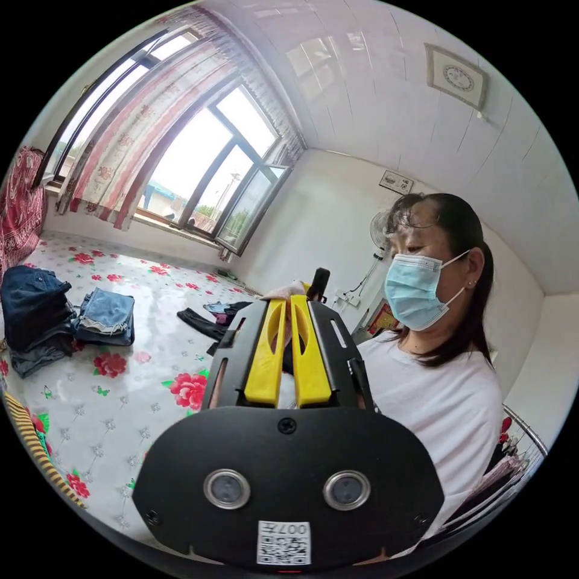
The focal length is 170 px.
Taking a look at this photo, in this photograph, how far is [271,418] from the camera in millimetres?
48

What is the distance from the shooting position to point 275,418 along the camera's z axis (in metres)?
0.048
